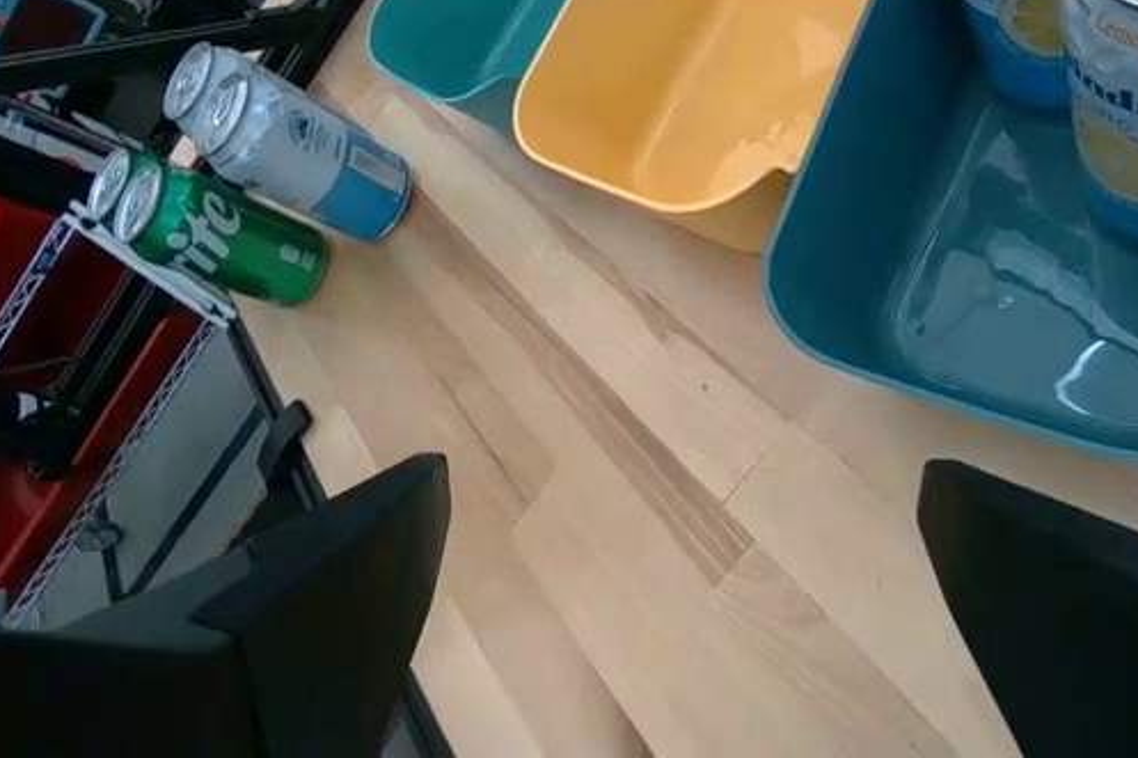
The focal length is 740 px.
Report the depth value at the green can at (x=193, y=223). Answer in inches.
18.0 in.
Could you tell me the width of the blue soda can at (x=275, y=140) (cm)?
6.3 cm.
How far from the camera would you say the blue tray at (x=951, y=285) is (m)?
0.281 m.
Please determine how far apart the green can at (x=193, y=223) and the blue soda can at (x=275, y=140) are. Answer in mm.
86 mm.
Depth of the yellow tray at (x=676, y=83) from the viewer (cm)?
38.6 cm.
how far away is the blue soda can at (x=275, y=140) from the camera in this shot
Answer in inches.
16.7 in.
